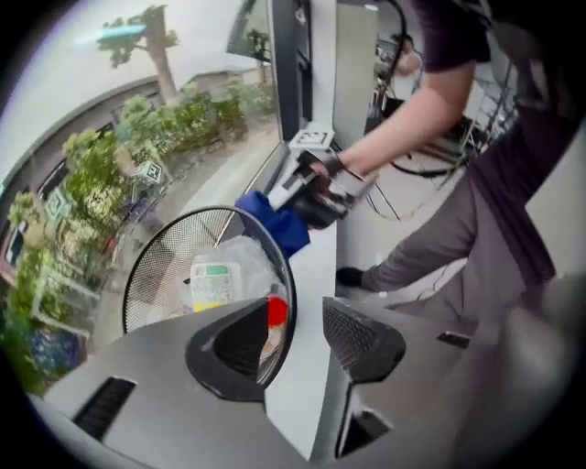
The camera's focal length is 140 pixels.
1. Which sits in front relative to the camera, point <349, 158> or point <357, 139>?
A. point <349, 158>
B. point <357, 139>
A
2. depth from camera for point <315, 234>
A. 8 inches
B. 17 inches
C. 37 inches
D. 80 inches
B
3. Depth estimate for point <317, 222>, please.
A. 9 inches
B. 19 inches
A
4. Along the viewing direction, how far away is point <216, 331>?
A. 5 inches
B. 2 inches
B
